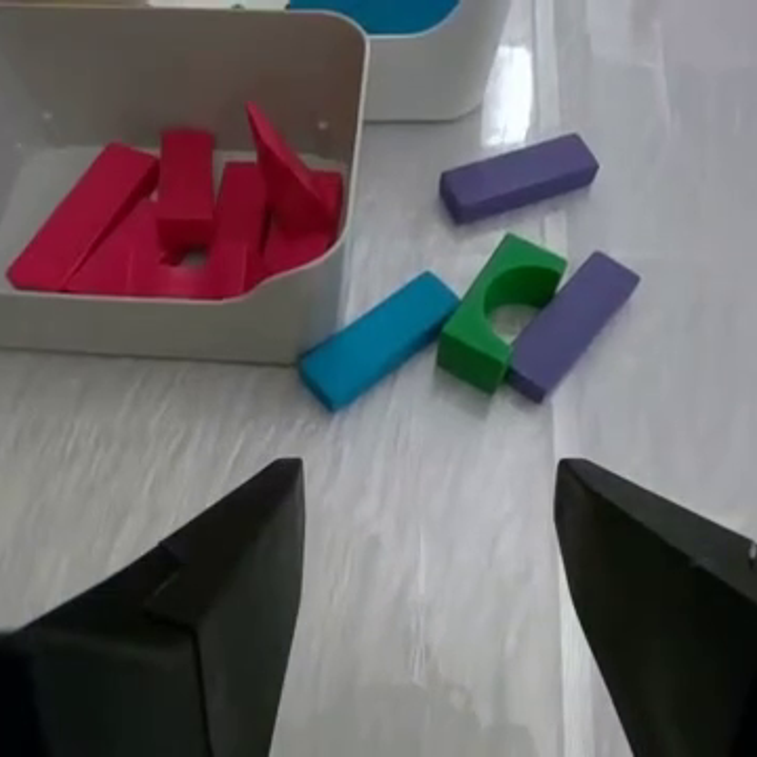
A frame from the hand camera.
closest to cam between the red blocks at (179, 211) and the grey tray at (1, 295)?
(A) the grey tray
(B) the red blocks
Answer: A
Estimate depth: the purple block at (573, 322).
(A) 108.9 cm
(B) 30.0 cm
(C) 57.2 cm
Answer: B
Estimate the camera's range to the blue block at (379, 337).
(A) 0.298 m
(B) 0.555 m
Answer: A
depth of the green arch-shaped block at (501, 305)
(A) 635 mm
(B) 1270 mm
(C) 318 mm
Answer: C
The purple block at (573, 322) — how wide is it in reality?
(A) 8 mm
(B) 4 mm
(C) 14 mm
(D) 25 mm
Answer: D
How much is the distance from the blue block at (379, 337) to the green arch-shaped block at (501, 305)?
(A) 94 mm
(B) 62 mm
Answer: B
